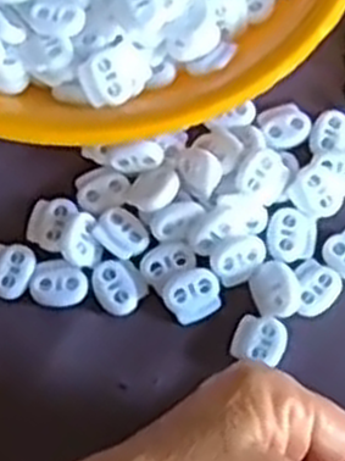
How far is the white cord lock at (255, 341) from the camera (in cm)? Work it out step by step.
Endpoints: (233, 334), (287, 345)
Real size ≈ 2.1 cm
Apparent size = sqrt((287 - 233)^2 + (345 - 334)^2) = 55 px
Focal length ≈ 970 px
Distance from the camera = focal length * real size / apparent size = 970 * 2.1 / 55 = 37.0 cm
